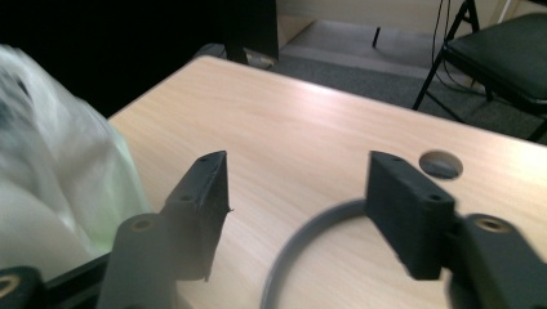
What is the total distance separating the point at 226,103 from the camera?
521 mm

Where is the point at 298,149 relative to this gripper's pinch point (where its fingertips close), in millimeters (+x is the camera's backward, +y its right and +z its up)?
(-298, 29, 12)

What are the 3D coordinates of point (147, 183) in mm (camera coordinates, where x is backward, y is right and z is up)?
(-417, -187, -45)

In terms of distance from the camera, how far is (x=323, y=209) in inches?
13.33

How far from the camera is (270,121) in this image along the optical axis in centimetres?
46.4

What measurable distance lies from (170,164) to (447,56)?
0.993 metres

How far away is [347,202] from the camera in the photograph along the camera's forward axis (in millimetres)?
316

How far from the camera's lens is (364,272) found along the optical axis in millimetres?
282

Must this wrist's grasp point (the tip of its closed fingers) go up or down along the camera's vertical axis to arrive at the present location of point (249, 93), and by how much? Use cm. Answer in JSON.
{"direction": "up", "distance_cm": 12.1}

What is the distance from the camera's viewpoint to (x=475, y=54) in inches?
34.46

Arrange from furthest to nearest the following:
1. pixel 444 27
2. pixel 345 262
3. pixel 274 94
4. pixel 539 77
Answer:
pixel 444 27, pixel 539 77, pixel 274 94, pixel 345 262

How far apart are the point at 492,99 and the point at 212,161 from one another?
1614 mm

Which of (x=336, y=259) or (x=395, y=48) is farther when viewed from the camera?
(x=395, y=48)

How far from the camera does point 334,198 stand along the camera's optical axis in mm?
345

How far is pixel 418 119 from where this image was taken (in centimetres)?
41.1

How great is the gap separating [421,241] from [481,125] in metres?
1.449

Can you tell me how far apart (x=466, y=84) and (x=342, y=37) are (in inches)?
33.58

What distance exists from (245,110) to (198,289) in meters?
0.300

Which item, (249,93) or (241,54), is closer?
(249,93)

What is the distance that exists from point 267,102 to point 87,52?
114.3 cm

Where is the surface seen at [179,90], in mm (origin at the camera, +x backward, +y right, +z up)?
(-579, -192, 130)

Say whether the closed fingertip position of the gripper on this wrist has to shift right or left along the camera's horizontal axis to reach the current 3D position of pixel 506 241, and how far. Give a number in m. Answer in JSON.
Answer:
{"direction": "right", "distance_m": 0.039}

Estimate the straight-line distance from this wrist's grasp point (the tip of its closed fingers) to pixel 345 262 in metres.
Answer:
0.219

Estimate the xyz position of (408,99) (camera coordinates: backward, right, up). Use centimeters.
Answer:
(-140.6, 68.3, 27.2)

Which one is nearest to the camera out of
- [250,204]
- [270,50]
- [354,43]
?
[250,204]

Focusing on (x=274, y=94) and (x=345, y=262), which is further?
(x=274, y=94)

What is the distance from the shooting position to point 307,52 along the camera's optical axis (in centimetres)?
188.2
